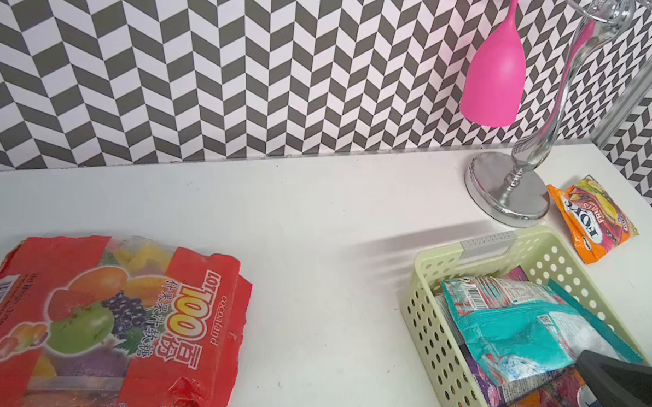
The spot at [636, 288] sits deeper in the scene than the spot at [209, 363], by nineteen centimetres.
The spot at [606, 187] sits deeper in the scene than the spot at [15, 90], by twenty-four centimetres.
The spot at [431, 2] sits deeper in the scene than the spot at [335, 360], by eight centimetres.
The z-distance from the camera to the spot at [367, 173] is fifty-seven centimetres.
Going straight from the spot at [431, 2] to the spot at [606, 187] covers fifty-four centimetres.
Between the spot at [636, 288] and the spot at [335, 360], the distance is fifty centimetres.
